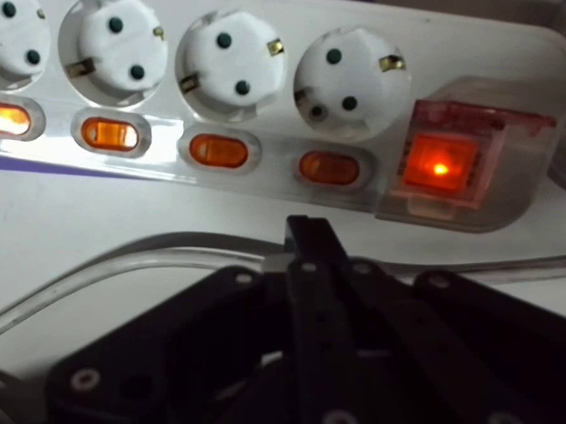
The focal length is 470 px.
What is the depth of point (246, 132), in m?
0.173
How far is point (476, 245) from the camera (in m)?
0.223
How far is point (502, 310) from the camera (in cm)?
10.9
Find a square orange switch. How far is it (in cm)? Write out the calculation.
Location: (443, 153)
Edge pixels: (407, 156), (472, 167)
Apparent span = sqrt((472 - 407)^2 + (167 - 156)^2) = 66 px
True span: about 2.3 cm
Depth = focal length * true span / apparent span = 470 * 2.3 / 66 = 16.4 cm
